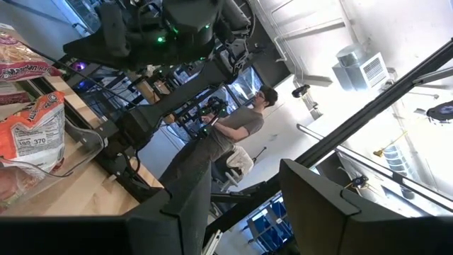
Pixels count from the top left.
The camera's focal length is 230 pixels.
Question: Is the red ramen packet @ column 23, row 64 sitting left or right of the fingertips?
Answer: Left.

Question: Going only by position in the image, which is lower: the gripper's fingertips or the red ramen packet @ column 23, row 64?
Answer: The gripper's fingertips.

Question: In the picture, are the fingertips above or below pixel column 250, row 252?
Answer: Above.

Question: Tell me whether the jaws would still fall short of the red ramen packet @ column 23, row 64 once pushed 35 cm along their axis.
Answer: No.

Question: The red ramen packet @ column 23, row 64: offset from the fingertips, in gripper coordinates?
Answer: Left 28.3 cm; up 3.4 cm; forward 21.6 cm.

